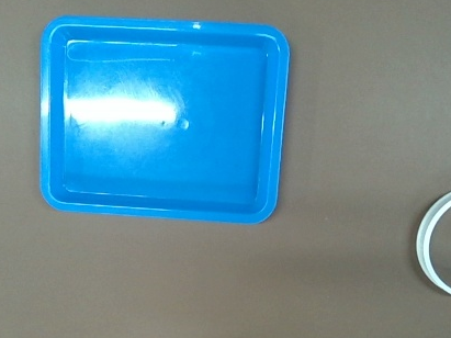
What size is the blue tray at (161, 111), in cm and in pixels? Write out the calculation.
True size: about 33.4 cm
Edges: (40, 113), (282, 125)
Size in the image = sqrt((282 - 40)^2 + (125 - 113)^2) = 242 px
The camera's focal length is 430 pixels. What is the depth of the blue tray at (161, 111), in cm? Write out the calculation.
Distance from the camera = focal length * true size / size in the image = 430 * 33.4 / 242 = 59.3 cm
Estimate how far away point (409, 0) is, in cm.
56.5
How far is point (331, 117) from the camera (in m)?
0.592
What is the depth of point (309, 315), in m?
0.638
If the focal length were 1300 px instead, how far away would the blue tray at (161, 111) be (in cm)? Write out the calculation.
Distance from the camera = focal length * true size / size in the image = 1300 * 33.4 / 242 = 179.4 cm
